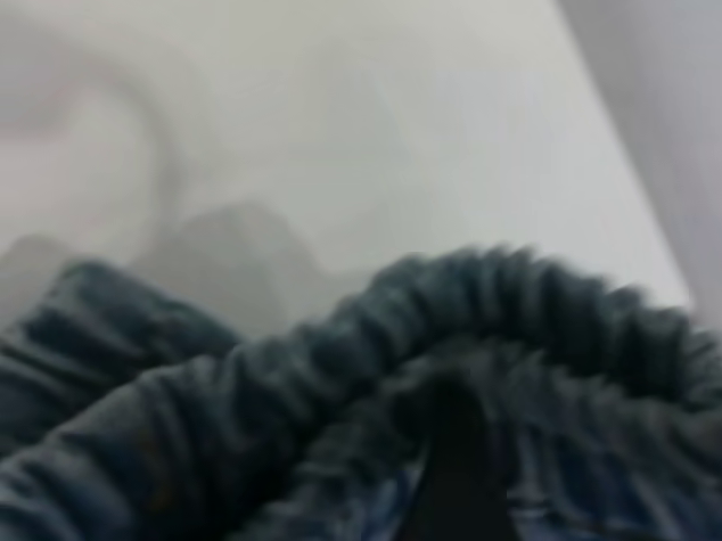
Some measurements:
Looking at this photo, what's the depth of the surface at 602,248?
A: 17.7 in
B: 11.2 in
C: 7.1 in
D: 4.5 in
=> B
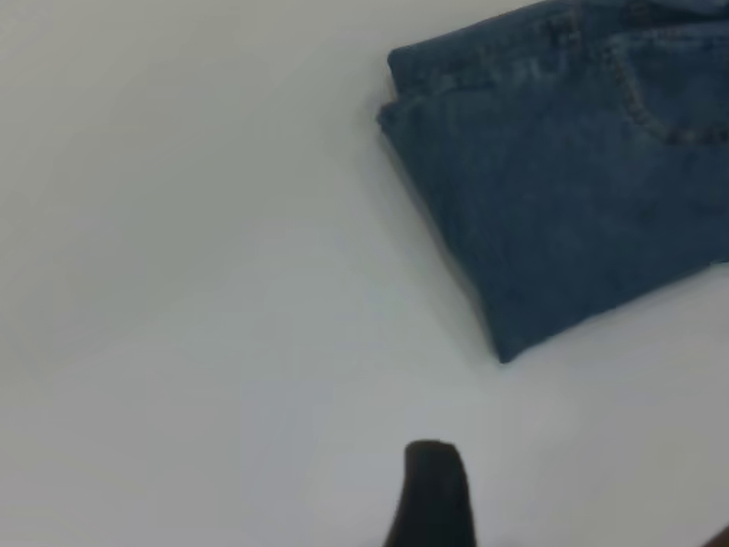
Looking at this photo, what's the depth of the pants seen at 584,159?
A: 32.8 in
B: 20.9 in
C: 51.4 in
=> B
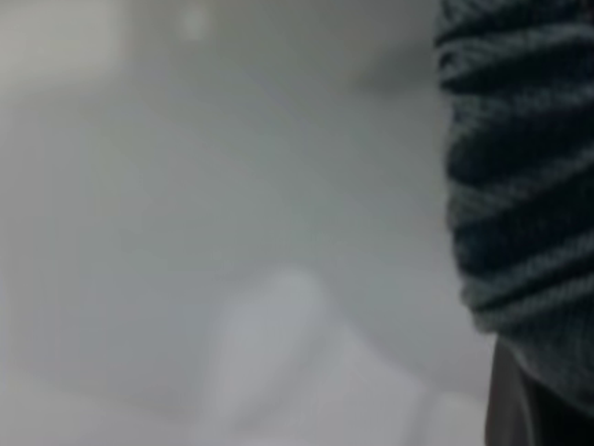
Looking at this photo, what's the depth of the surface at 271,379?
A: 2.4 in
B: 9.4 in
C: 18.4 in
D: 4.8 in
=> B
